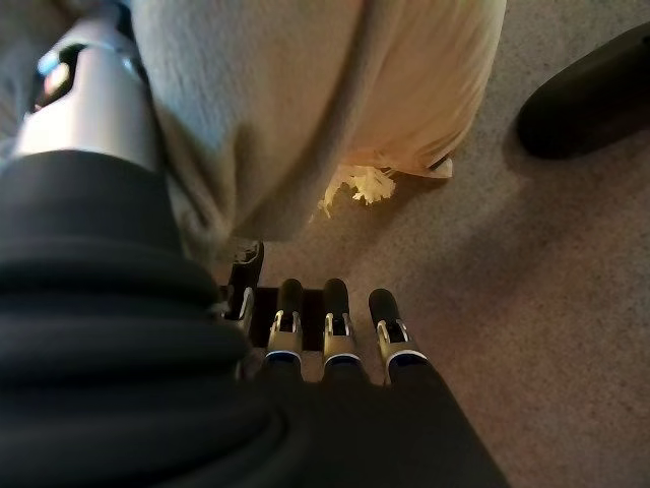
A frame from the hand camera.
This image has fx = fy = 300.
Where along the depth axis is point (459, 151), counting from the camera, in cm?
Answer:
29.9 centimetres.
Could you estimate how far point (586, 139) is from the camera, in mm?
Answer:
244 millimetres.
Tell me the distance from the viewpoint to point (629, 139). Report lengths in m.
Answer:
0.245 metres.
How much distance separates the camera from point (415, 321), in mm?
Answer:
324 millimetres.
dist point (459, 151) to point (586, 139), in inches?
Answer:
3.7 inches.
